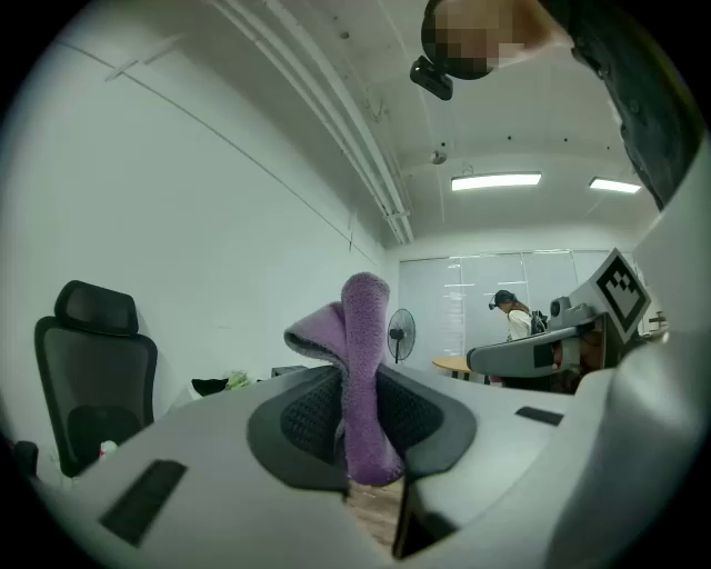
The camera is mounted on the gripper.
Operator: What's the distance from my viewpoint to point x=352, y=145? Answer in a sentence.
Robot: Looking through the camera, point x=352, y=145 is about 1.26 m away.
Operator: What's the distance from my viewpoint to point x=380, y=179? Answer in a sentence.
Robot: Looking through the camera, point x=380, y=179 is about 1.73 m away.
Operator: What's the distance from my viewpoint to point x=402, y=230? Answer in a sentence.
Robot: Looking through the camera, point x=402, y=230 is about 2.72 m away.
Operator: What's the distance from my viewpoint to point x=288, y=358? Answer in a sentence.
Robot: Looking through the camera, point x=288, y=358 is about 1.13 m away.
